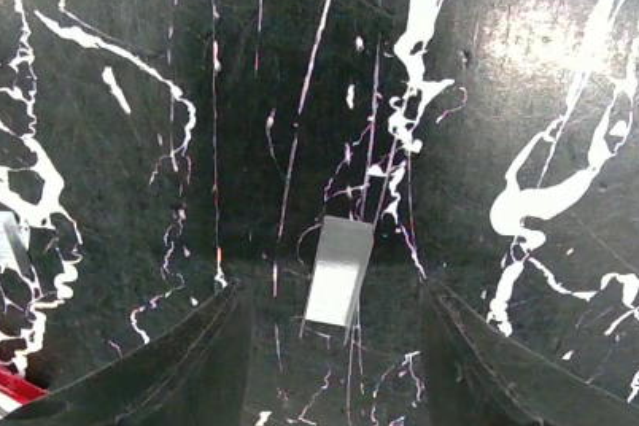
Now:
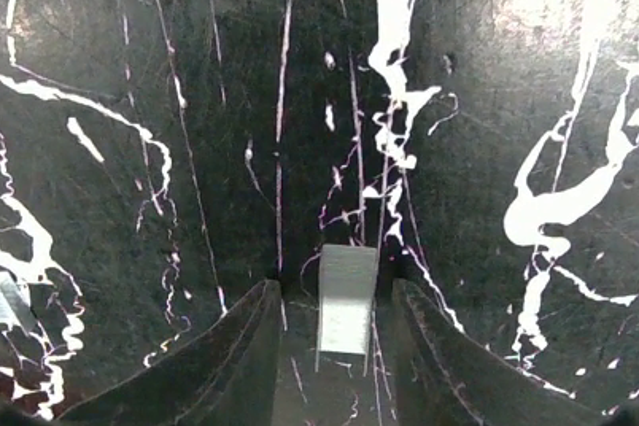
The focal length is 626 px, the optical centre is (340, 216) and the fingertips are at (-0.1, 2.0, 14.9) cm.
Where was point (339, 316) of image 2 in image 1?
[328, 287]
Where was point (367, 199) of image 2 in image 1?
[372, 177]
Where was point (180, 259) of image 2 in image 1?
[186, 217]
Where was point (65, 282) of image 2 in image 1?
[68, 228]
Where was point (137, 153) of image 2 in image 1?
[164, 109]
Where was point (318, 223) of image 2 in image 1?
[323, 195]
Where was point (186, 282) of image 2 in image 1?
[188, 239]
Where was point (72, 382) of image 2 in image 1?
[54, 331]
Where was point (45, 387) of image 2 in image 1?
[25, 334]
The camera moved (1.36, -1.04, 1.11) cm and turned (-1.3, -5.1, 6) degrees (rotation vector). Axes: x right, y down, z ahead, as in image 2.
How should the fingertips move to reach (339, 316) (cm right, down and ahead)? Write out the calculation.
In image 1: (328, 287)
Lens distortion: small
With the camera's turn undone = (328, 287) rotated by (1.3, 5.1, -6) degrees = (390, 271)
Shift in x = 390 - 339 = 51 px
Pixels from centre = 390 - 340 = 50 px
Depth = (focal length · move right - pixels from centre · move ahead) / shift = (626 · 1.36 - 50 · 1.11) / 51 = (851.36 - 55.5) / 51 = 795.86 / 51 = 15.6 cm
Right of the camera = (x - centre x) · depth / focal length = (339 - 340) · 15.6 / 626 = 0.0 cm
Down from the camera = (y - centre y) · depth / focal length = (316 - 216) · 15.6 / 626 = 2.5 cm
From the fingertips = (right, down, depth) - fingertips = (0.0, 2.5, 15.6) - (-0.1, 2.0, 14.9) = (0.1, 0.5, 0.7) cm
If I closed now, would that point be between the fingertips? yes
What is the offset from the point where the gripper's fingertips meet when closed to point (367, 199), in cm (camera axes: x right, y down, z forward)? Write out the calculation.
In image 1: (372, 177)
Lens distortion: small
With the camera's turn undone = (372, 177) rotated by (1.3, 5.1, -6) degrees = (423, 156)
Shift in x = 423 - 367 = 56 px
Pixels from centre = 423 - 340 = 83 px
Depth = (focal length · move right - pixels from centre · move ahead) / shift = (626 · 1.36 - 83 · 1.11) / 56 = (851.36 - 92.13) / 56 = 759.23 / 56 = 13.6 cm
Right of the camera = (x - centre x) · depth / focal length = (367 - 340) · 13.6 / 626 = 0.6 cm
Down from the camera = (y - centre y) · depth / focal length = (199 - 216) · 13.6 / 626 = -0.4 cm
From the fingertips = (right, down, depth) - fingertips = (0.6, -0.4, 13.6) - (-0.1, 2.0, 14.9) = (0.7, -2.4, -1.3) cm
If I closed now, would that point be between the fingertips? no
